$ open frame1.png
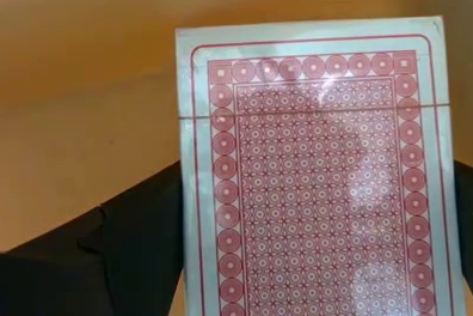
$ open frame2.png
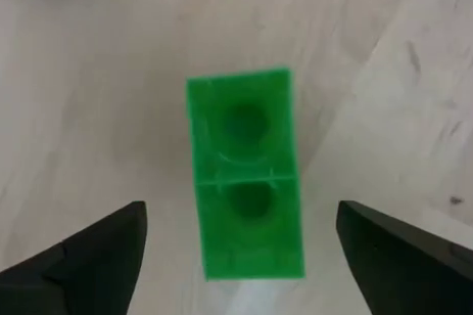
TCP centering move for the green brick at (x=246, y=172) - Right: 0.1 inches and up: 0.5 inches
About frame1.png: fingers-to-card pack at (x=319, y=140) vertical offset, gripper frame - Up: 0.7 inches
